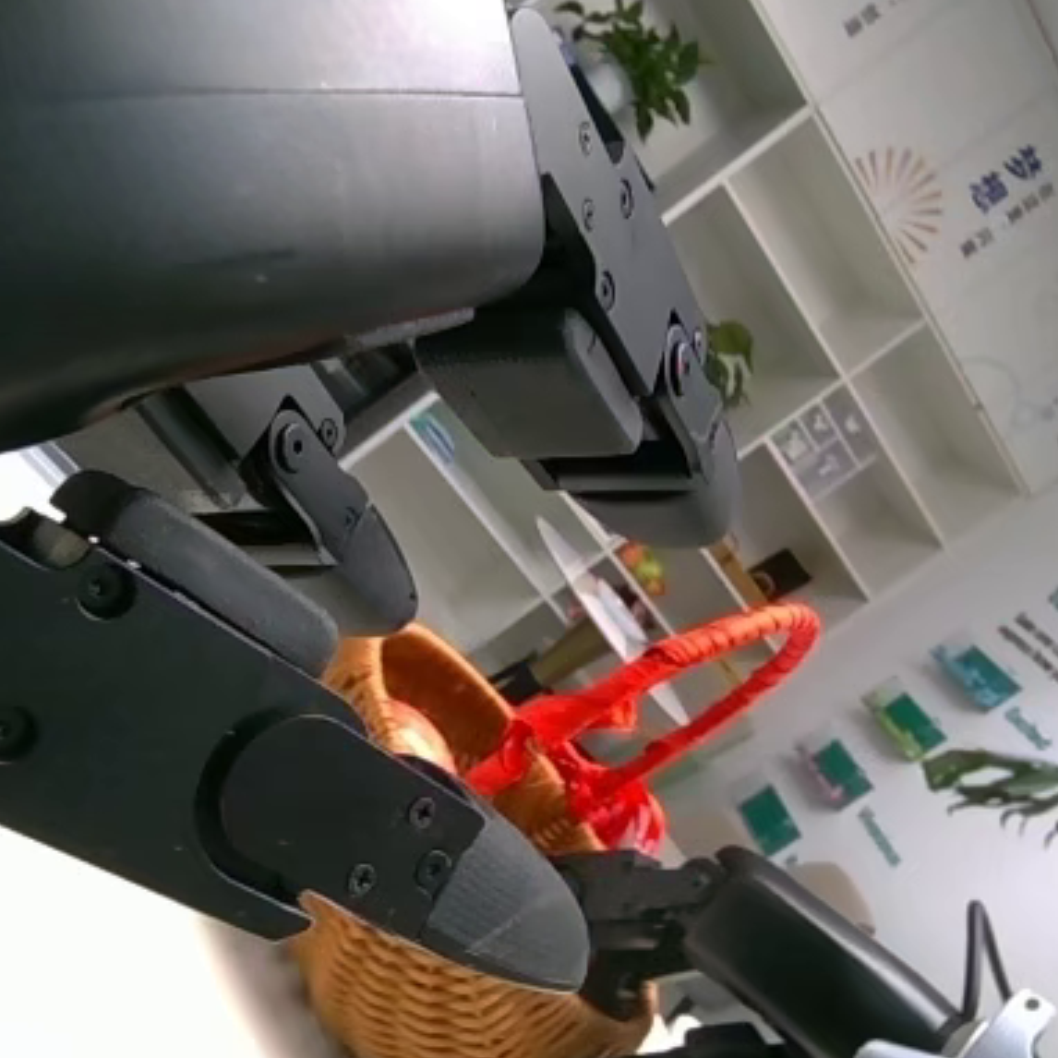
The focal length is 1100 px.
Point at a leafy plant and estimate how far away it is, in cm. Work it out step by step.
Pixel: (660, 62)
Opposite edges: (612, 7), (688, 119)
Size in pixels = √((688 - 612)² + (119 - 7)²) = 135 px
Physical size ≈ 40.2 cm
Distance from the camera = focal length · physical size / size in pixels = 1100 · 40.2 / 135 = 327.6 cm
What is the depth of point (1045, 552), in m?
3.621
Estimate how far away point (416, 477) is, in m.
3.733
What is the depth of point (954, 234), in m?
3.495
